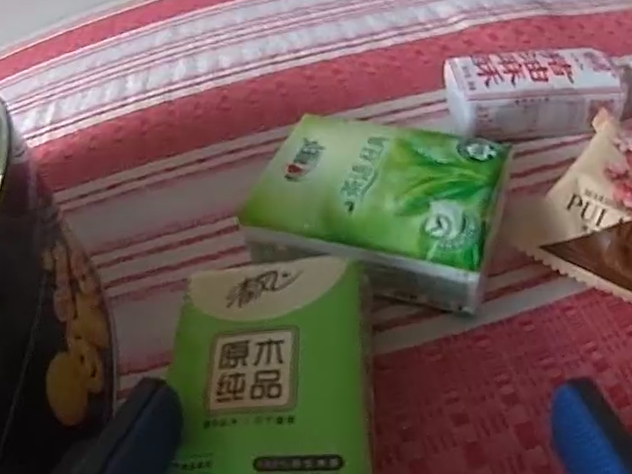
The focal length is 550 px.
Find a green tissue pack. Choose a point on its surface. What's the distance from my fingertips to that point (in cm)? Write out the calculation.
Where the fingertips would meet: pixel (364, 381), depth ≈ 13.1 cm
Green tissue pack: pixel (407, 203), depth ≈ 13.9 cm
Forward = object depth - fingertip depth = 13.9 - 13.1 = 0.8 cm
Right of the fingertips ≈ 1.1 cm
Down from the fingertips ≈ -4.4 cm
Distance = √(forward² + right² + down²) = √(0.8² + 1.1² + (-4.4)²) = 4.6 cm
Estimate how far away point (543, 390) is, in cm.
12.5
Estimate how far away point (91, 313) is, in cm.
12.7
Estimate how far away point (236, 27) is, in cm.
28.8
